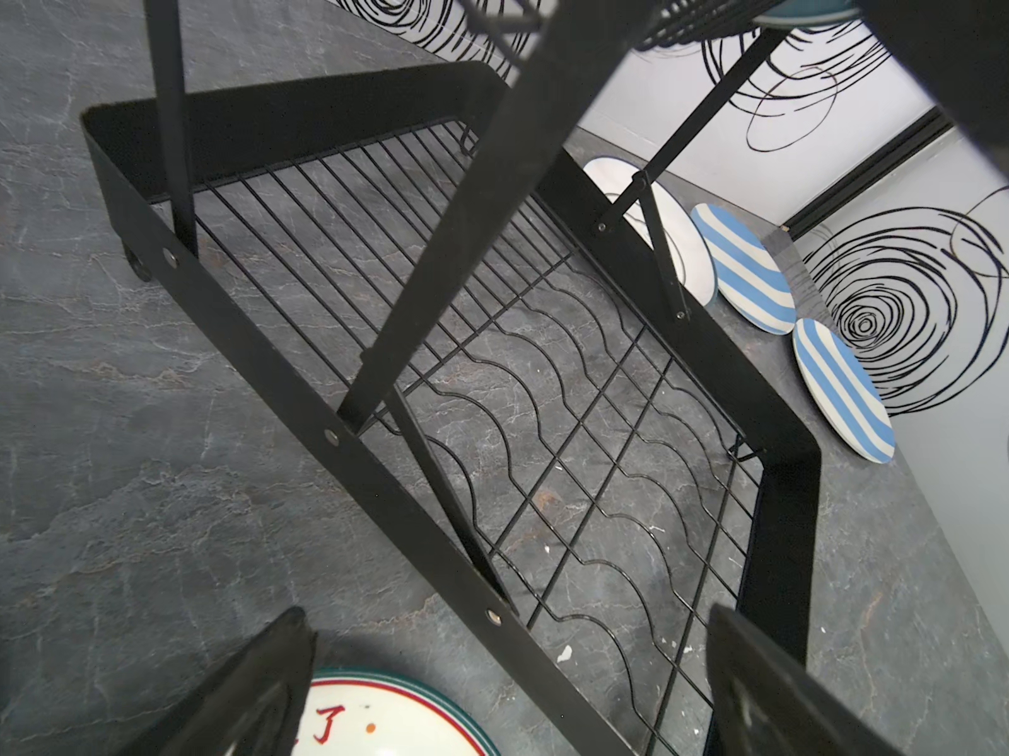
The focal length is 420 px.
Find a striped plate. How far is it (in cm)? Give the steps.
Pixel: (752, 285)
Endpoints: (699, 205), (784, 333)
Size in the image = √((784 - 699)² + (333 - 205)²) = 154 px
Actual size ≈ 20.0 cm
Depth = focal length · actual size / size in the image = 420 · 20.0 / 154 = 54.5 cm
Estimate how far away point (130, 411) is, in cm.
19.1
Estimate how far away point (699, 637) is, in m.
0.29
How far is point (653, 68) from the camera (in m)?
0.53
